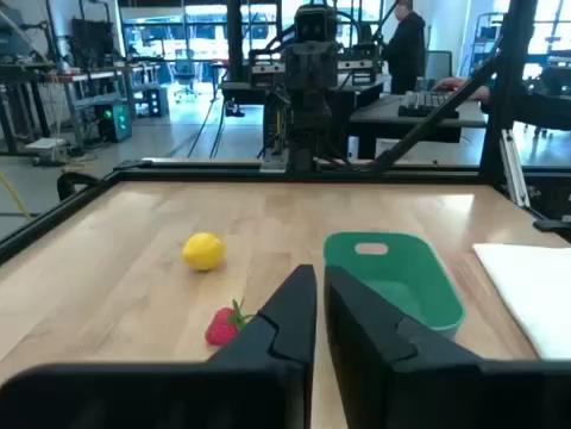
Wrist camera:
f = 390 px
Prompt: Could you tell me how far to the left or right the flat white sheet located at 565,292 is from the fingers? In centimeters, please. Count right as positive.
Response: +26.9

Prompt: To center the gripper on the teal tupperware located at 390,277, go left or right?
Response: right

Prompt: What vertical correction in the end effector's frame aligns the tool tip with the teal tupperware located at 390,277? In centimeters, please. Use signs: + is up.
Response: -13.6

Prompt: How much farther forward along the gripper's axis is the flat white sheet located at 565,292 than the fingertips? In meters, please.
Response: 0.240

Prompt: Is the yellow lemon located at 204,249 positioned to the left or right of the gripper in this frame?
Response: left

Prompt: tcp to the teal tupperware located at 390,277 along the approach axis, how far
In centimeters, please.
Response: 25.5

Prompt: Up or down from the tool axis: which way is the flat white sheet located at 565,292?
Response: down

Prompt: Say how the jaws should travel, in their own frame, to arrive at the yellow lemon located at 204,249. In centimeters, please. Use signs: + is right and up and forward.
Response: (-10.3, -12.2, +29.0)

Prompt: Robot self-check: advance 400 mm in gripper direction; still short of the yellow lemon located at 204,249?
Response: No

